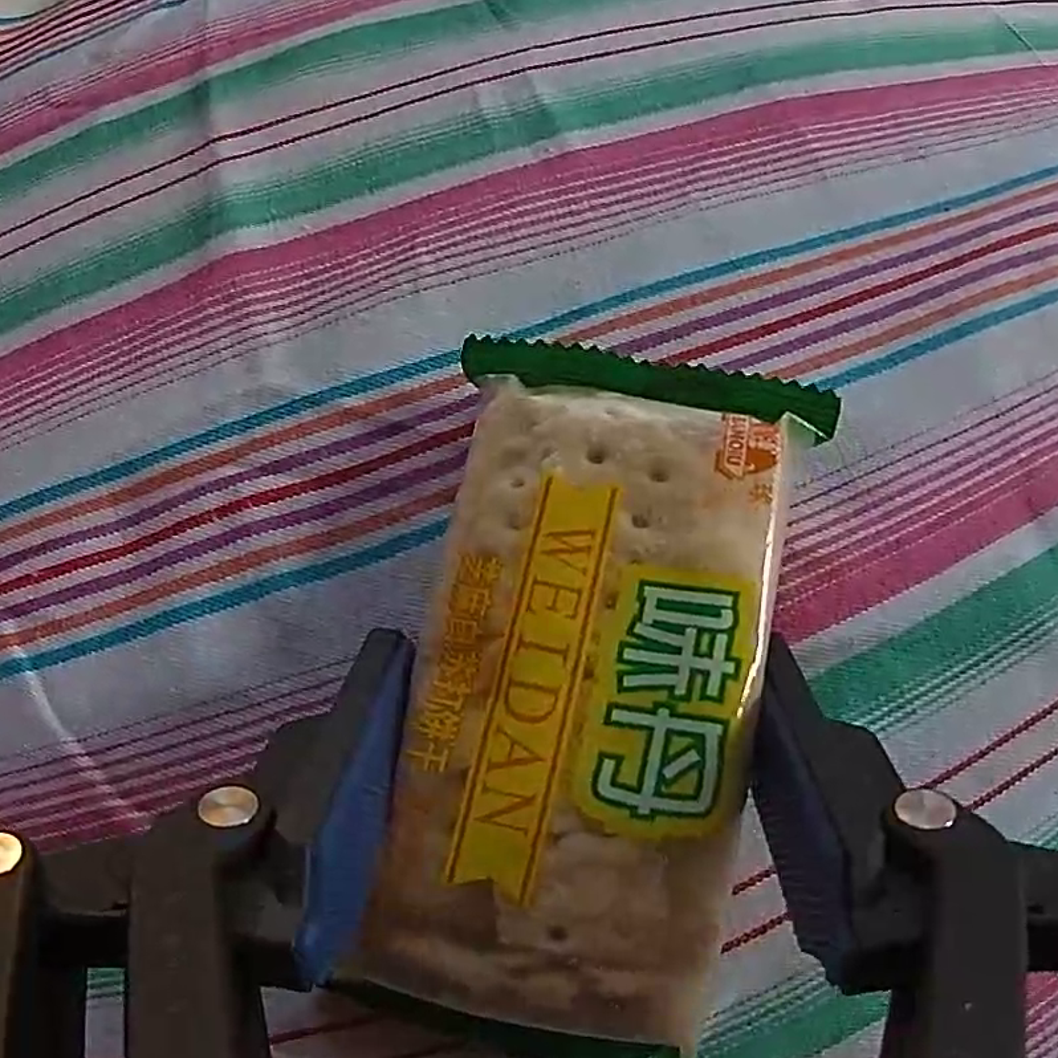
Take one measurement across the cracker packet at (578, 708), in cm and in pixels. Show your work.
True span ~ 4.5 cm
Opposite edges: (414, 678), (750, 740)
Span in the image = sqrt((750 - 414)**2 + (740 - 678)**2) = 342 px
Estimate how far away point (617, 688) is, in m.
0.101
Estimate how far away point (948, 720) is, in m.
0.118
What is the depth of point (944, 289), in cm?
15.6
